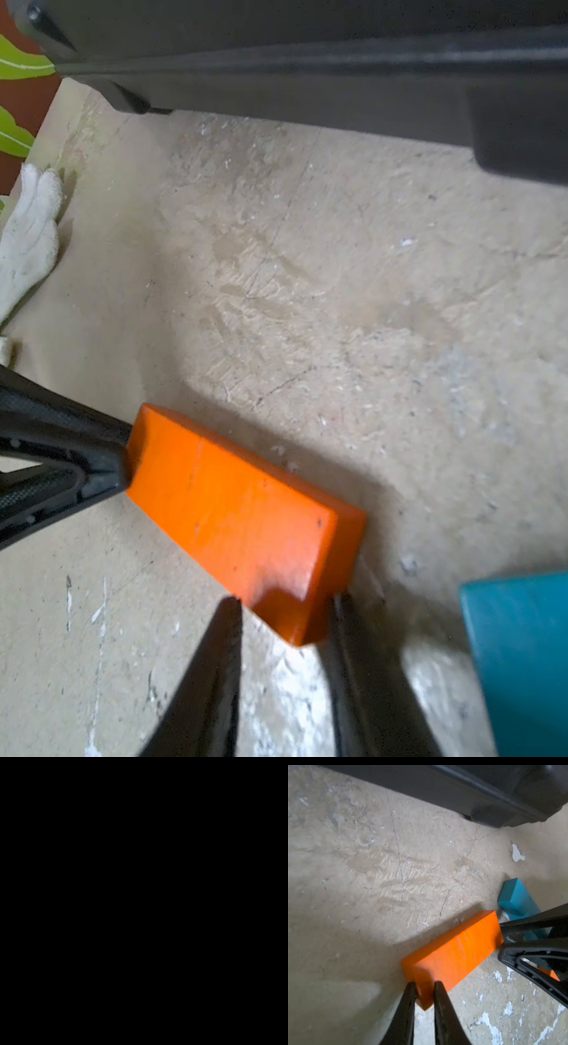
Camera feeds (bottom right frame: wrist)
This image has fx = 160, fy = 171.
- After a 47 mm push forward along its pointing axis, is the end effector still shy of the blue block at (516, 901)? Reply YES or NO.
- YES.
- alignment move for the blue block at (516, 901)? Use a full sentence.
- The end effector points straight at the blue block at (516, 901) after shifting 89 mm right and 19 mm up.
